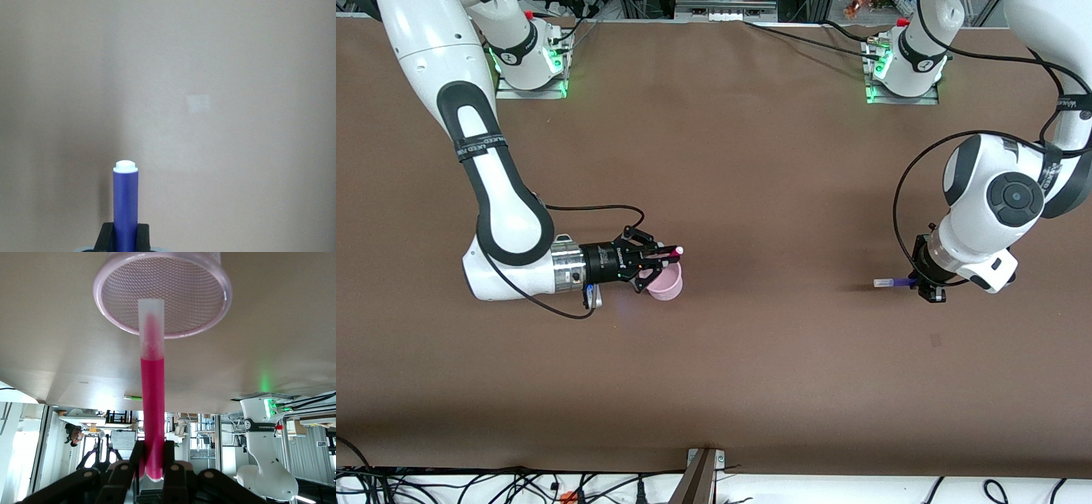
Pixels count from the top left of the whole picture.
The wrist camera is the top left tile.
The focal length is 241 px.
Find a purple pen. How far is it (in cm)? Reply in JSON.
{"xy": [124, 213], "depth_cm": 15.2}
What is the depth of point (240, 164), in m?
0.331
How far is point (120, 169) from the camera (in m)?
0.151
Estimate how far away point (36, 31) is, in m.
0.306
